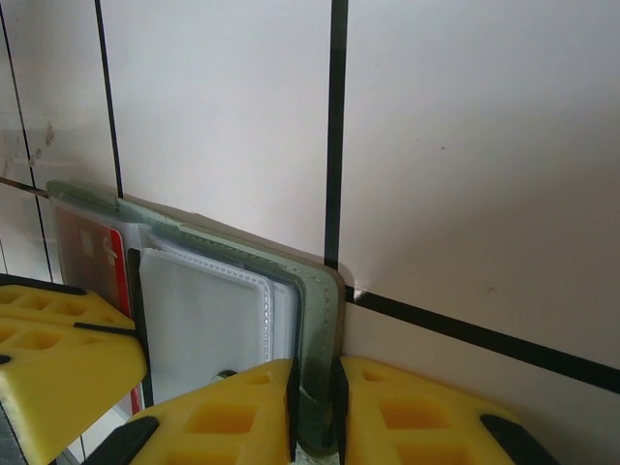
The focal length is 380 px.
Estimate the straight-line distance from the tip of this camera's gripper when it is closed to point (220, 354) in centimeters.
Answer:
3.2

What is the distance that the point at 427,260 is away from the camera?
73 millimetres

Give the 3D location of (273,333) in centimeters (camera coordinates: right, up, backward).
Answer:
(-0.9, -2.4, -9.4)

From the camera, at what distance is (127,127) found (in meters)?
0.133

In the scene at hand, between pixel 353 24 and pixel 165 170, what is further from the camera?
pixel 165 170

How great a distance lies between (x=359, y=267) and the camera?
8.4 cm

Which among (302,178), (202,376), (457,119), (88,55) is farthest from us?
(88,55)

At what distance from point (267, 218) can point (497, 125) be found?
2.24 inches

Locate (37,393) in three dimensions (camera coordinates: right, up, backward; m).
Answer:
(-0.076, -0.044, -0.106)

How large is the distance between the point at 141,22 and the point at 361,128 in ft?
0.277

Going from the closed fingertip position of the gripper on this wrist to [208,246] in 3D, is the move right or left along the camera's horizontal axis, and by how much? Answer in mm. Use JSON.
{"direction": "left", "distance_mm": 31}

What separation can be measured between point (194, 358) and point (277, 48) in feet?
0.297

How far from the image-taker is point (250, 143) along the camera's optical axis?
0.097 meters

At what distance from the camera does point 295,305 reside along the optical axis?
3.53 inches

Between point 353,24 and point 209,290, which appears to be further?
point 209,290

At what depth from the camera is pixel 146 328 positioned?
0.132 m

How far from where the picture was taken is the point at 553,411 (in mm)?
65

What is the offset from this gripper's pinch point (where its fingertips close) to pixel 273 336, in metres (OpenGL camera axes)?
(-0.011, 0.010, -0.002)

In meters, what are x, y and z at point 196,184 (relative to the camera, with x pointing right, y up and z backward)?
(-0.034, 0.016, -0.115)

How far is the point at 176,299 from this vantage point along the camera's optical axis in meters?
0.117

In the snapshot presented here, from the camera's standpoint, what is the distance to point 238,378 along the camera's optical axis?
0.078 metres

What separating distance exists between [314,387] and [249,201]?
0.050 meters

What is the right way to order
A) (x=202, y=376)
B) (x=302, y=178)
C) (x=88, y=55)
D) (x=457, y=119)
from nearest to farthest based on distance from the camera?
(x=457, y=119), (x=302, y=178), (x=202, y=376), (x=88, y=55)

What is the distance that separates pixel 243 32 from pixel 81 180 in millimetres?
117

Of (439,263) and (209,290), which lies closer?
(439,263)

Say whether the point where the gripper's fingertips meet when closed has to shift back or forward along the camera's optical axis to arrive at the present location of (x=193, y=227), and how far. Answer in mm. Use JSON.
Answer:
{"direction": "forward", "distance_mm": 23}
